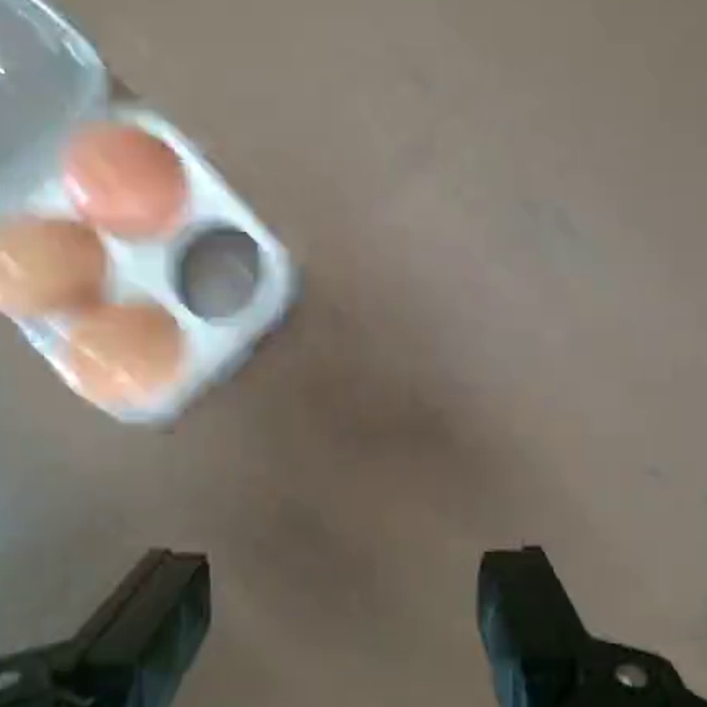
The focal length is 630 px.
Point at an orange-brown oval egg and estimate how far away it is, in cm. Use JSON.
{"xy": [124, 356], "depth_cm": 24.9}
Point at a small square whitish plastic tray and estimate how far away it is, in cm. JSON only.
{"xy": [146, 266], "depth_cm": 25.7}
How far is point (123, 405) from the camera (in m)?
0.26
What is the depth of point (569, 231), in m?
0.28
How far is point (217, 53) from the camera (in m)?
0.27
